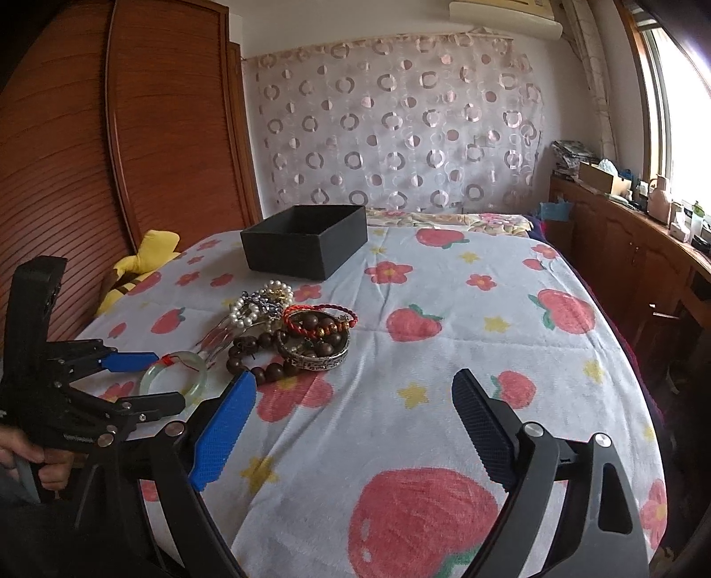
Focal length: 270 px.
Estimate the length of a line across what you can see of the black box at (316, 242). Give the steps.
Real size ≈ 16.8 cm
Edge pixels: (242, 242), (365, 242)
Apparent size = 365 - 242 = 123 px
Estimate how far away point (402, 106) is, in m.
1.634
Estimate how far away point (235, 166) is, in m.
1.208
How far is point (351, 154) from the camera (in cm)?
192.9
